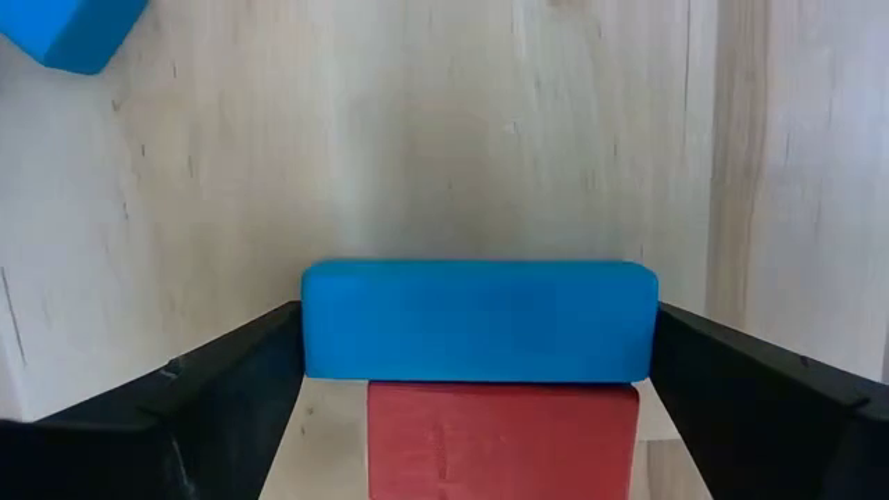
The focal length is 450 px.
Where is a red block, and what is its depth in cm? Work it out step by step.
Position in the image: (470, 442)
Endpoints: (368, 440), (634, 440)
Apparent span = 634 - 368 = 266 px
Real span ≈ 5.6 cm
Distance = focal length × real span / apparent span = 450 × 5.6 / 266 = 9.5 cm
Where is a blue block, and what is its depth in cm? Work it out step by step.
Position in the image: (454, 321)
Endpoints: (303, 322), (653, 322)
Apparent span = 653 - 303 = 350 px
Real span ≈ 7.2 cm
Distance = focal length × real span / apparent span = 450 × 7.2 / 350 = 9.3 cm
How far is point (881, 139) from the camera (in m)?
0.098
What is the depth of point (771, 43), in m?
0.095
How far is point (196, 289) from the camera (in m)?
0.107
